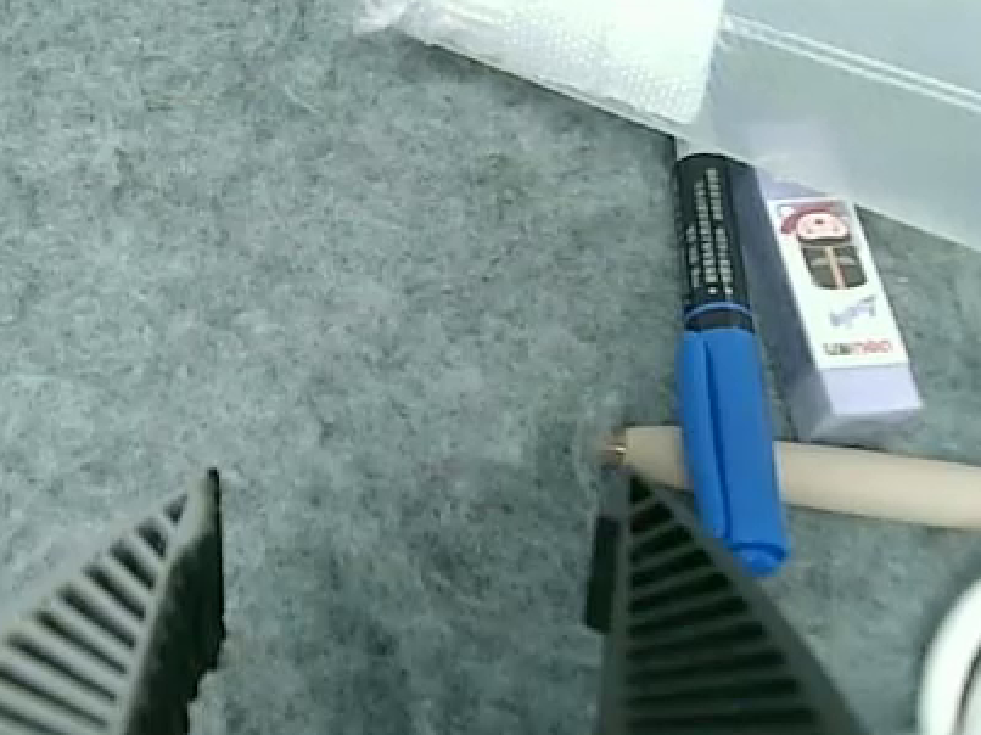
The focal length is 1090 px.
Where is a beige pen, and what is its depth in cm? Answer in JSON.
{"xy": [860, 483], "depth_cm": 16.9}
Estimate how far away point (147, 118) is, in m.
0.23
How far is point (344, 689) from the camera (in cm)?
16.4
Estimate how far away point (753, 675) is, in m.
0.10
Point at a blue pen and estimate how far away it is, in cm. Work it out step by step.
Position in the image: (724, 417)
Edge pixels: (678, 366), (760, 355)
Apparent size = √((760 - 678)² + (366 - 355)²) = 83 px
Actual size ≈ 1.3 cm
Depth = focal length × actual size / apparent size = 1090 × 1.3 / 83 = 17.1 cm
